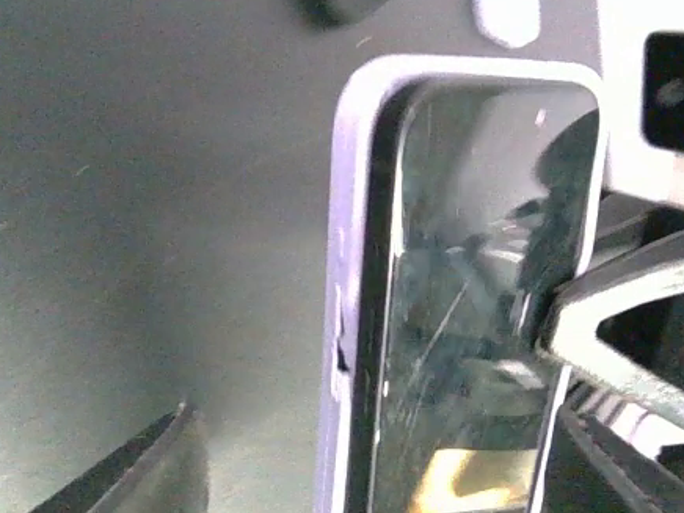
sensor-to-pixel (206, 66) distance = 21.6 cm
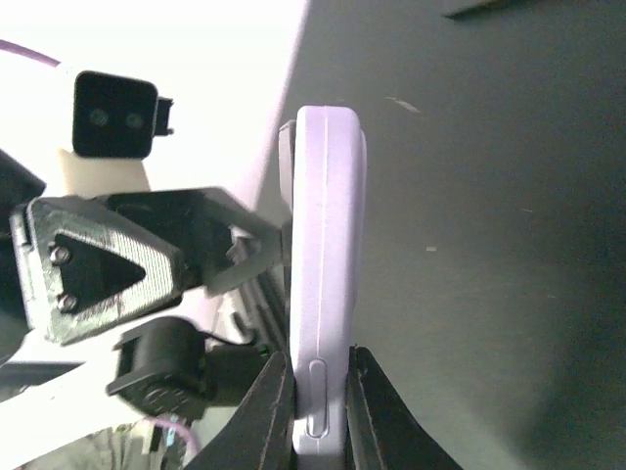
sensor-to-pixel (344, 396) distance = 7.7 cm
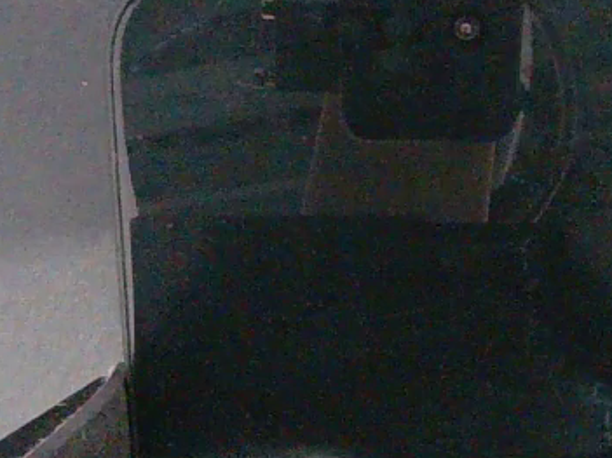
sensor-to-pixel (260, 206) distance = 8.5 cm
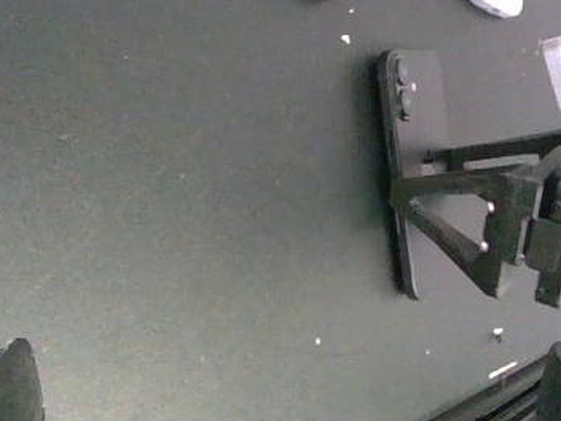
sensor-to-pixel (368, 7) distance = 35.5 cm
